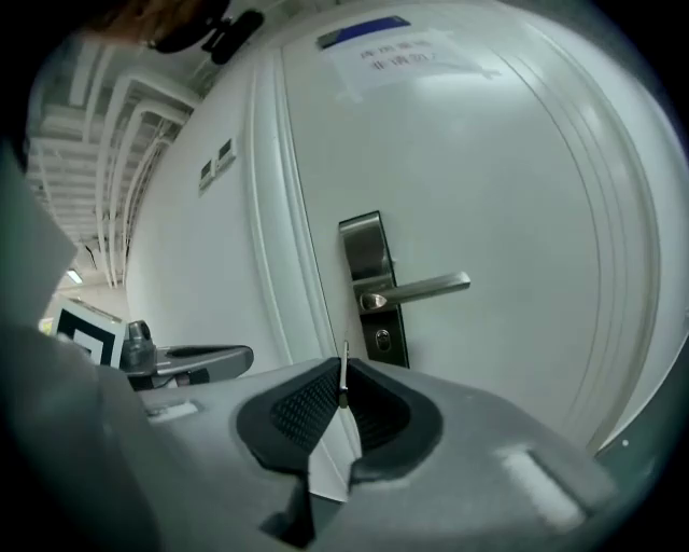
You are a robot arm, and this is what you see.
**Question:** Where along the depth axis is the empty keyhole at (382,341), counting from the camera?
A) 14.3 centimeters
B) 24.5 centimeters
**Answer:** B) 24.5 centimeters

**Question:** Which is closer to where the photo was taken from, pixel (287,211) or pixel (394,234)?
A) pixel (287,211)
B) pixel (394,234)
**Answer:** B) pixel (394,234)

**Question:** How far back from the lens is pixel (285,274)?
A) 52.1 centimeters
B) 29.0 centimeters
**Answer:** B) 29.0 centimeters

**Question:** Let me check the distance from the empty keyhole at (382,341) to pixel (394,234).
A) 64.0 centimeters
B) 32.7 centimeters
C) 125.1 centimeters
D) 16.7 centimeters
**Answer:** D) 16.7 centimeters

